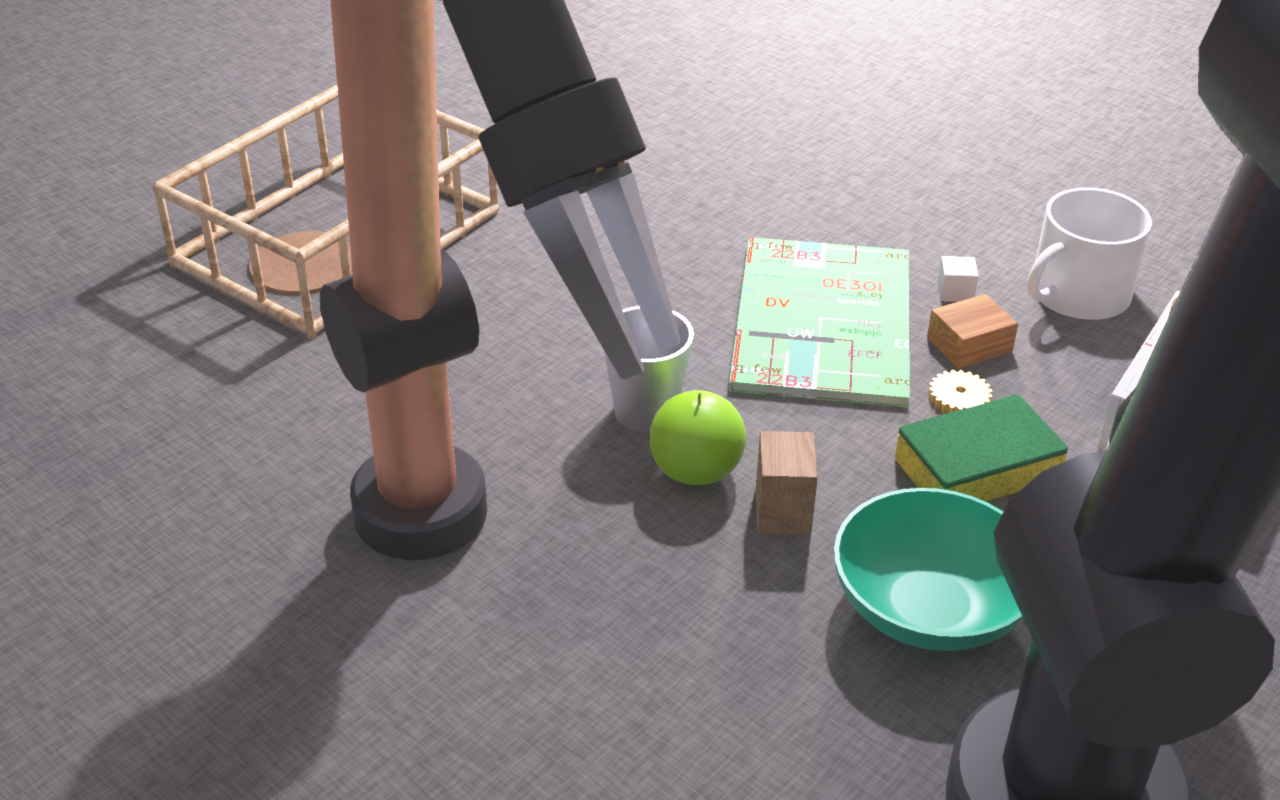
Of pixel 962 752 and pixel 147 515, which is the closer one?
pixel 962 752

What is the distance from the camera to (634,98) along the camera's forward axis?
1.619m

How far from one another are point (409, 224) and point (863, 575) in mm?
400

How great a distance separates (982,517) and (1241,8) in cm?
50.3

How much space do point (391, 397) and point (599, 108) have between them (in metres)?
0.399

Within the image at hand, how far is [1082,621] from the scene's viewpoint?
77.2 cm

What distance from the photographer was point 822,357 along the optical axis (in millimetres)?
1268

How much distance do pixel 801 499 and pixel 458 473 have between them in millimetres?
247

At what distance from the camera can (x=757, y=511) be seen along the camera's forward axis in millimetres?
1131

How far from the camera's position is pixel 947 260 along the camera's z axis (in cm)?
134.5

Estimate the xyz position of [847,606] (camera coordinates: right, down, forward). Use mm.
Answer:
(143, 143, 1070)

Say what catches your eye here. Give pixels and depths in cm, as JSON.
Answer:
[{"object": "book", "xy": [823, 323], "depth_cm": 130.3}]

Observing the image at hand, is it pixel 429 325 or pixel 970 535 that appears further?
pixel 970 535

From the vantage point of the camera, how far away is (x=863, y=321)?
1306 millimetres

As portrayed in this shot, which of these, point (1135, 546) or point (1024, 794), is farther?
point (1024, 794)

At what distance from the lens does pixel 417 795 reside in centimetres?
94.6

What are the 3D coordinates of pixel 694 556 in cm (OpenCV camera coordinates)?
(3.9, 11.2, 110.6)

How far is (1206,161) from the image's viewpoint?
5.029ft
